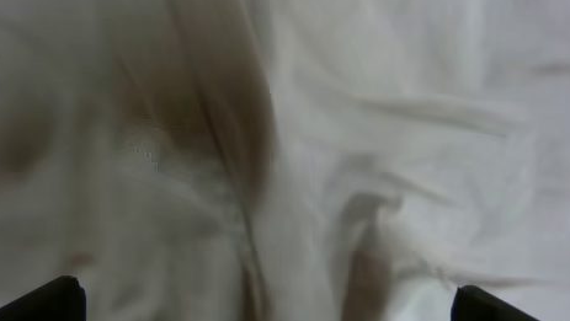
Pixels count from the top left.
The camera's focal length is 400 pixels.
The actual distance between the point at <252, 255> and the point at <95, 79> is close to 0.094 m.
The straight-line distance between the point at <181, 23> and the point at <12, 95> is 0.066 m.
Comparing how far the point at <298, 247> and the point at <181, 23> are from the camera, the farther is the point at <298, 247>.
The range from the camera to the point at <192, 252> is 0.167 m.
The point at <192, 252> lies at a distance from the point at <464, 201> of about 0.125 m.
The point at <12, 95> and the point at <464, 201> differ in depth, and the closer of them is the point at <12, 95>.
In the depth comparison of the point at <95, 79> and the point at <252, 255>, the closer one is the point at <95, 79>.
